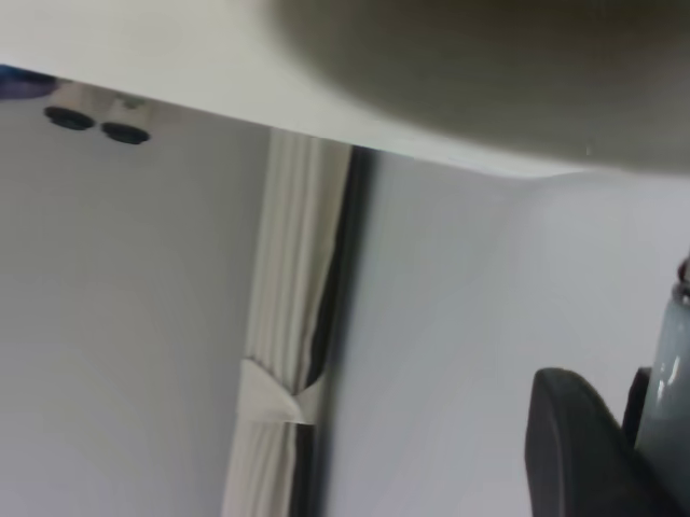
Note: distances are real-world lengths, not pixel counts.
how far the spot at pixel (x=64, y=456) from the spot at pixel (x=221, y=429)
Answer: 0.31 metres
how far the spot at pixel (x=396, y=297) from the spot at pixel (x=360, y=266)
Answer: 0.19 metres
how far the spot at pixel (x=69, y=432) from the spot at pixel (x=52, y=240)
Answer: 0.39 metres
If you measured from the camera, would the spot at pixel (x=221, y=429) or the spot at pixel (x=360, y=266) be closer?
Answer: the spot at pixel (x=360, y=266)
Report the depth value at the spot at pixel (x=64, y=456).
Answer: 1.34 metres
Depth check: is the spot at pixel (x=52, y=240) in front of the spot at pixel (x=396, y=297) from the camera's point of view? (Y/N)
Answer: N
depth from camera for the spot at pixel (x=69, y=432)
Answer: 1.34 metres
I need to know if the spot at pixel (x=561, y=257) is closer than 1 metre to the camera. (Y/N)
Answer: Y
